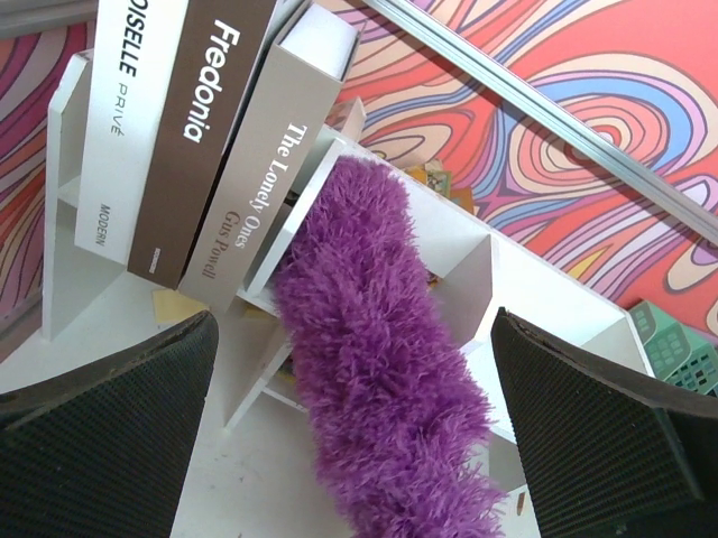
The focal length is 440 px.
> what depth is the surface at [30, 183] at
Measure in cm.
It's about 47.1 centimetres away.
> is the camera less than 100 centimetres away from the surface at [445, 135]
yes
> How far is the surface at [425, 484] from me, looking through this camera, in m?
0.316 metres or so.
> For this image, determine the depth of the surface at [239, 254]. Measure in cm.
It's 33.5 centimetres away.
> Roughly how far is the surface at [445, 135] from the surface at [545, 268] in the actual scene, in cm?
It's about 32.3 centimetres.
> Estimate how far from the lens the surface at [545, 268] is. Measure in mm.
I'd say 473 millimetres.
